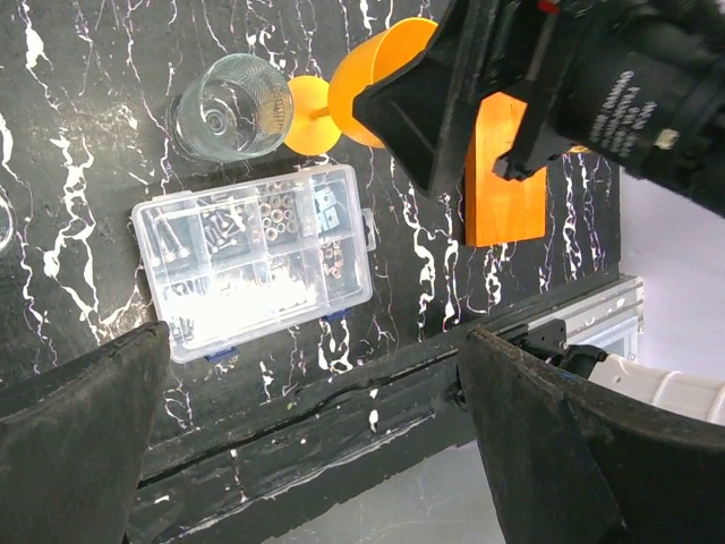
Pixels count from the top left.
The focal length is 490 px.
1. So how far away from us is the surface at x=271, y=219 in this picture?
A: 9.6 cm
B: 20.2 cm
C: 42.8 cm
D: 90.7 cm
C
2. Is the surface at x=636, y=99 or the surface at x=564, y=255 the nearer one?
A: the surface at x=636, y=99
B: the surface at x=564, y=255
A
3. Checking: how far is the surface at x=475, y=323 from my camera right now?
A: 120.0 cm
B: 63.6 cm
B
4. Find the distance between the surface at x=33, y=134 and the camera.
A: 18.0 cm
B: 9.3 cm
C: 35.0 cm
C
5. Give me the depth of the surface at x=79, y=288.
A: 38.2 cm
B: 21.5 cm
A
6. how far away is the surface at x=690, y=246 from the camera in this shot
A: 73.9 cm
B: 44.1 cm
A
7. Report the point-to-point distance between the surface at x=636, y=99 and the surface at x=79, y=288.
A: 108.4 cm
B: 65.2 cm
C: 39.2 cm
C
